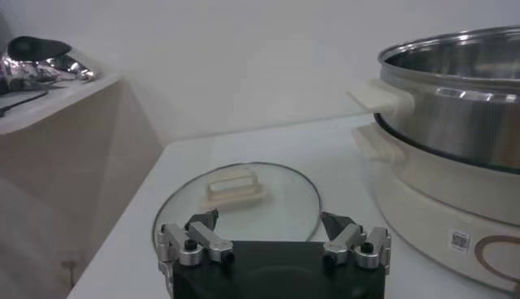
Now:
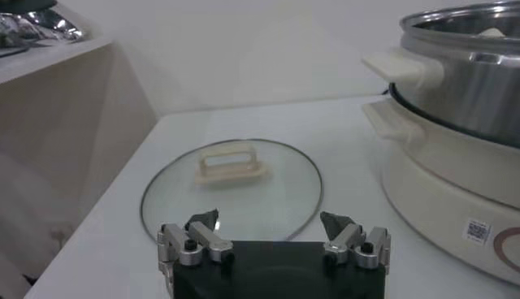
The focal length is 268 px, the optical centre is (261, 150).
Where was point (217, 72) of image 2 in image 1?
[218, 101]
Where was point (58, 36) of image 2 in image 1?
[71, 77]
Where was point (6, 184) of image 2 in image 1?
[20, 216]
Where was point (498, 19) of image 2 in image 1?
[464, 45]
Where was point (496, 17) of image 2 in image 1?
[462, 44]
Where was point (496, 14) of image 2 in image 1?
[462, 41]
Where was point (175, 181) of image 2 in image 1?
[184, 207]
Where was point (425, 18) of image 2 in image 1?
[401, 49]
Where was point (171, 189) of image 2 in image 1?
[180, 215]
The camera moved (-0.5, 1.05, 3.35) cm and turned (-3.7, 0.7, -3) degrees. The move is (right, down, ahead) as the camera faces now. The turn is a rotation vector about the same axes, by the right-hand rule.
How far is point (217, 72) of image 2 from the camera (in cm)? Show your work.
Same point in image 1: (218, 101)
Lens distortion: small
With the camera's turn undone = (218, 101) rotated by (3.7, -0.7, 3) degrees = (217, 80)
Shift in y = 80 - 72 = 8 px, too small to triangulate
Estimated depth ~ 65.5 cm
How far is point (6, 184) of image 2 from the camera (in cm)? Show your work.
Same point in image 1: (20, 216)
Lens distortion: small
With the camera's turn undone = (20, 216) rotated by (3.7, -0.7, 3) degrees = (14, 186)
Shift in x = 14 - 6 = 8 px, too small to triangulate
Estimated depth ~ 81.6 cm
